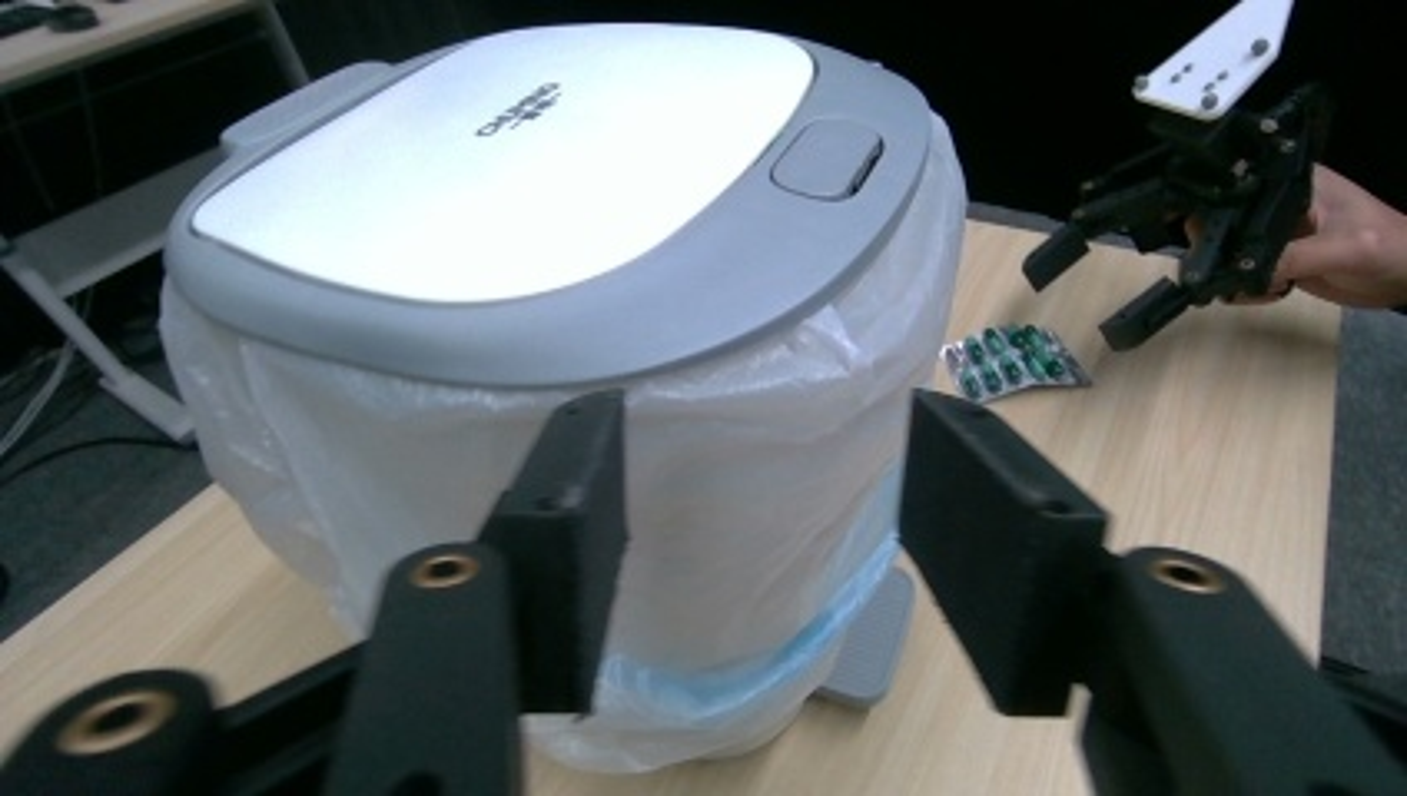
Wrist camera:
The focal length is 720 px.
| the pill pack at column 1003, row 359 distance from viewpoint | 46 centimeters |
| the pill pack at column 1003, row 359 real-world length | 8 centimeters |
